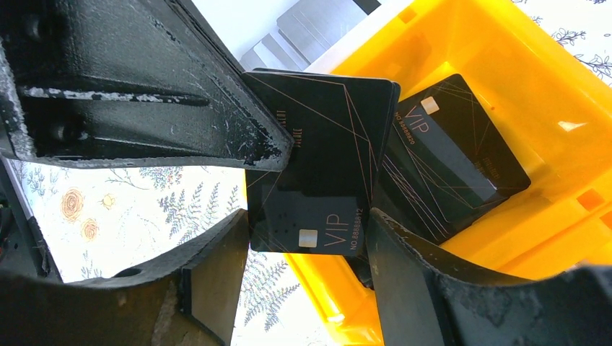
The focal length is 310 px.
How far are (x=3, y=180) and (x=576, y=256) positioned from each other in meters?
0.528

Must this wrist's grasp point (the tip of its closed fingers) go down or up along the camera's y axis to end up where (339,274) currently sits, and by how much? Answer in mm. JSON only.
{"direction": "down", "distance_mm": 46}

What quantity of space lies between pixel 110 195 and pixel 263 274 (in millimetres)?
188

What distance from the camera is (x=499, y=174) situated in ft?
0.631

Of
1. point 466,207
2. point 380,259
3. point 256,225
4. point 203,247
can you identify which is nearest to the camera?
point 203,247

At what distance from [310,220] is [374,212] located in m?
0.028

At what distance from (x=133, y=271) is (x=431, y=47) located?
183mm

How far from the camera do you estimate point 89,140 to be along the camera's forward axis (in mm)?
105

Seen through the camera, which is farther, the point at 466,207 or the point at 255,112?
the point at 466,207

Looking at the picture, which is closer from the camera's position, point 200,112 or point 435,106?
point 200,112

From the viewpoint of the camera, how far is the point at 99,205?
1.047ft

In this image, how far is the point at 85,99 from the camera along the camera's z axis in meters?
0.101

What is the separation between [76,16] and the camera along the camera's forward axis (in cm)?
8.8

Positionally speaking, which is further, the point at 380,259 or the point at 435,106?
the point at 435,106

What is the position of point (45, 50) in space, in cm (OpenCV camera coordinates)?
(-7.6, -3.6, 8.9)

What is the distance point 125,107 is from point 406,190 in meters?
0.166

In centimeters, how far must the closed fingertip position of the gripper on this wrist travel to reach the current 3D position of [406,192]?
8.7

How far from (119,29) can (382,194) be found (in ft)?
0.554

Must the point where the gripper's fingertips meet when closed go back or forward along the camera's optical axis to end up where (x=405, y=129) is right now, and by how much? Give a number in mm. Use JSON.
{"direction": "forward", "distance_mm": 60}

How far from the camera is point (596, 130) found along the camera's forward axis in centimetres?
12.8

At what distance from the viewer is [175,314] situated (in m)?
0.066

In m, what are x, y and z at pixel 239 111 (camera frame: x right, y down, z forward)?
(-0.023, -0.022, 0.105)

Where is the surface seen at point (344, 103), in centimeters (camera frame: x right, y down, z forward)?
(1.3, -2.6, 11.2)

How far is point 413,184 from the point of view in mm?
205

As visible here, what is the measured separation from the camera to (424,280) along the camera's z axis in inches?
2.79

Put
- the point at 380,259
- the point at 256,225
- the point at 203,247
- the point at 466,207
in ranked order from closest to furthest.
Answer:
1. the point at 203,247
2. the point at 380,259
3. the point at 256,225
4. the point at 466,207

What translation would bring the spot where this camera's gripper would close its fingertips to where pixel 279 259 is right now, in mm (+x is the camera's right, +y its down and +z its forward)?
(-22, 47, 96)
